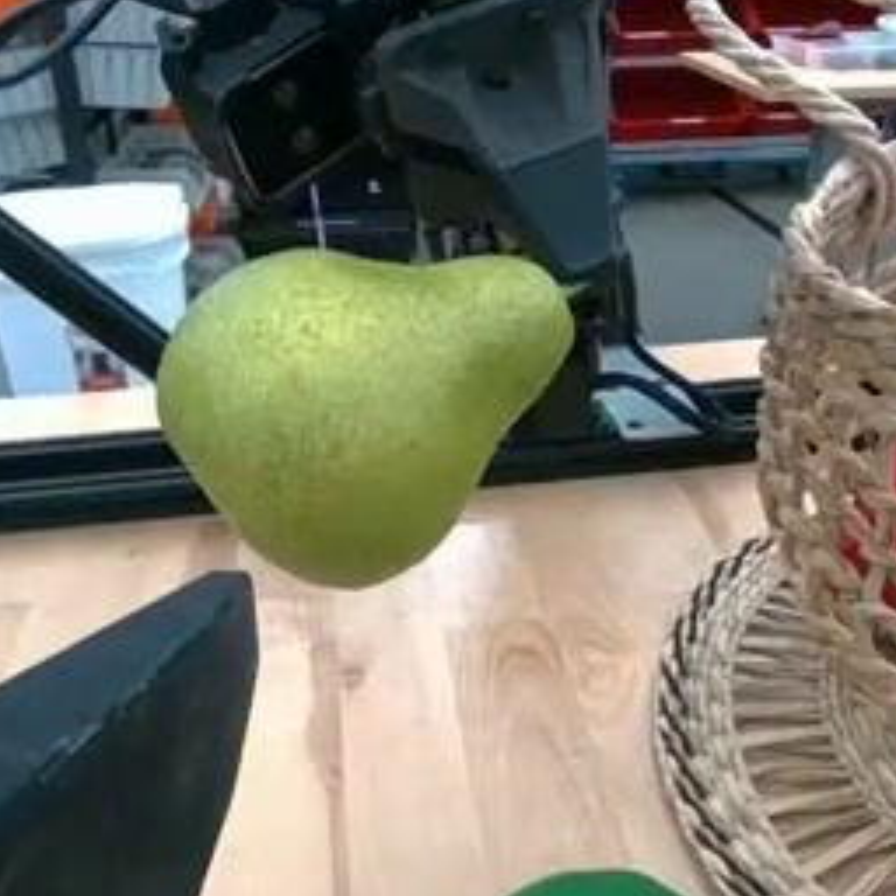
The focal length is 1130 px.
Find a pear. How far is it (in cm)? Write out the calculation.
Location: (337, 414)
Endpoints: (215, 285), (484, 468)
Apparent size = sqrt((484 - 215)**2 + (468 - 285)**2) = 325 px
Actual size ~ 7.0 cm
Distance from the camera = focal length * actual size / apparent size = 1130 * 7.0 / 325 = 24.3 cm
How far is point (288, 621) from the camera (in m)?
0.500
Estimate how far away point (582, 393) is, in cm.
61.2
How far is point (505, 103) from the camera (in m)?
0.290
